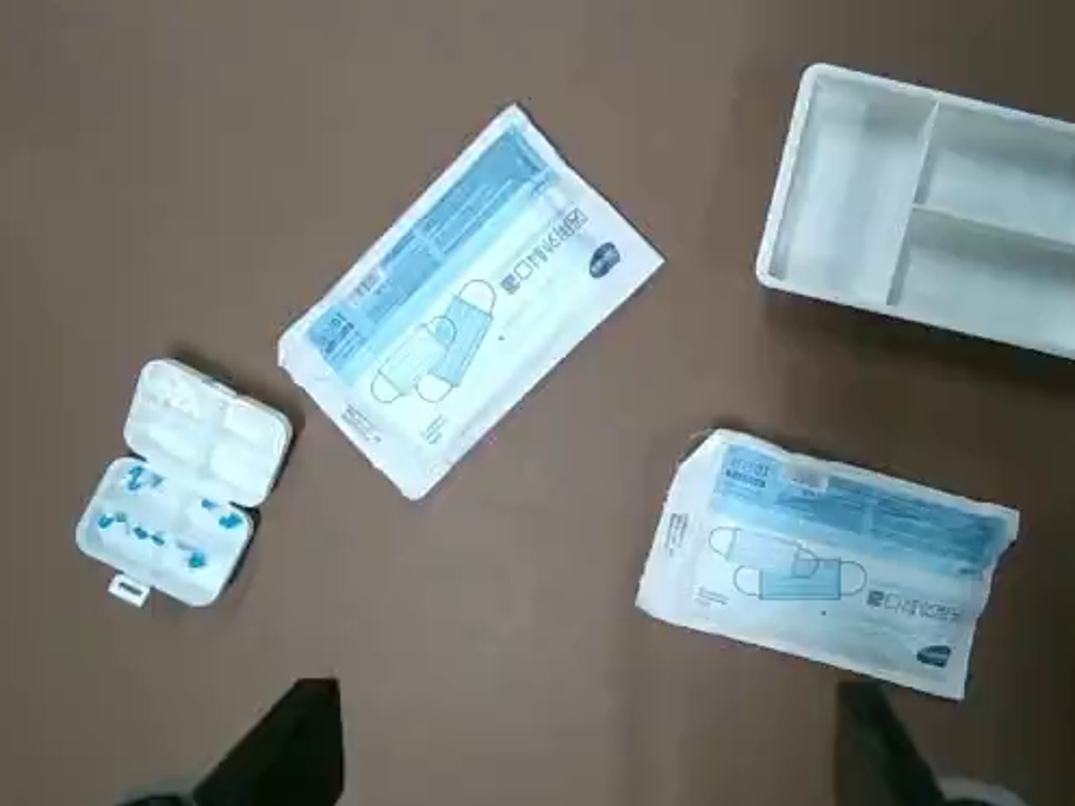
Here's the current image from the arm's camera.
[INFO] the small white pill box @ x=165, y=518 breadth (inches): 4.3
